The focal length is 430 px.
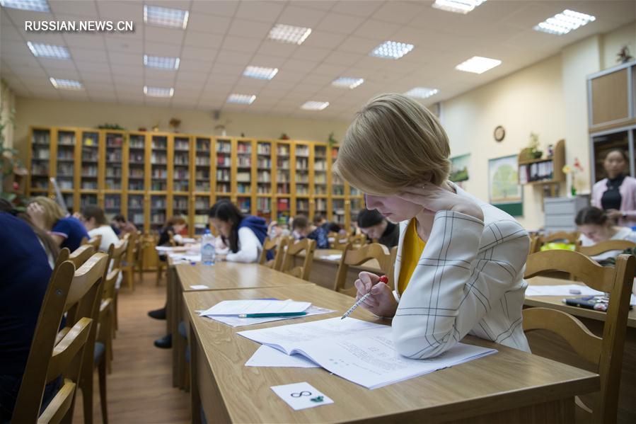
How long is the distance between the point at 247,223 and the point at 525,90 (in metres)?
6.52

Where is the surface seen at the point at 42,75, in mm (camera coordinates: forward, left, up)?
(7777, 4978, 2470)

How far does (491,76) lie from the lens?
8.31 metres

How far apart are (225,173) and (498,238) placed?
9.80 m

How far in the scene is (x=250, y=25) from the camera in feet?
19.7

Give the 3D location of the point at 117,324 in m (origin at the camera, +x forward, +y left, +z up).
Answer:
(4.12, 1.92, -1.08)

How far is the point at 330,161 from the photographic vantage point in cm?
1113

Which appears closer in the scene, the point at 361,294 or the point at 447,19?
the point at 361,294

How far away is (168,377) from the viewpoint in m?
2.75

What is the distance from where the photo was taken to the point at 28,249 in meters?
1.32

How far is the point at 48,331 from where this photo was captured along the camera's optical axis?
0.80 m

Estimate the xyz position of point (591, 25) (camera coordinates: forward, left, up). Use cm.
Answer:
(625, -397, 271)

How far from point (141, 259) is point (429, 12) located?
5.95m

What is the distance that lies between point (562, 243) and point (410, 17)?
379cm

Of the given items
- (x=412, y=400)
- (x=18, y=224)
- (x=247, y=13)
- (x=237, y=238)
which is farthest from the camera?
(x=247, y=13)

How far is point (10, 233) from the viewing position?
130 centimetres

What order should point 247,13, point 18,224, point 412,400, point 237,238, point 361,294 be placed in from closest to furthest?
point 412,400 < point 361,294 < point 18,224 < point 237,238 < point 247,13

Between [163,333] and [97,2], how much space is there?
4159mm

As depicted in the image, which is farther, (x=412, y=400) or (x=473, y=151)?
(x=473, y=151)

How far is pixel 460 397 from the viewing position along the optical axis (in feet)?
1.91

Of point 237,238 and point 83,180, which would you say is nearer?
point 237,238

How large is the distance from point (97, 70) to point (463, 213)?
829cm

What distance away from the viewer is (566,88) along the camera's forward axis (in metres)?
6.91
